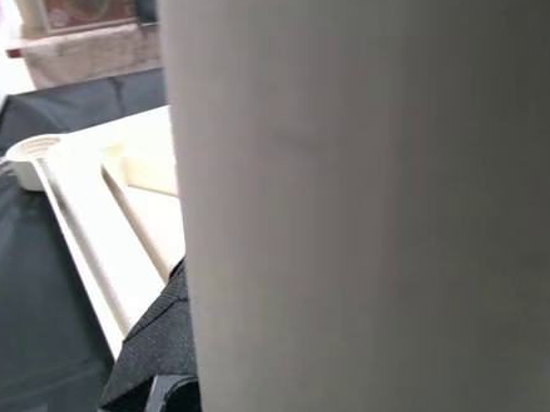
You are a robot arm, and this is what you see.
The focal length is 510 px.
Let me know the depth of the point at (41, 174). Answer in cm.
44.9 centimeters
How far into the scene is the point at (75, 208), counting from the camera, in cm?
39.5 centimeters
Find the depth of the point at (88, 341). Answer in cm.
33.5 centimeters
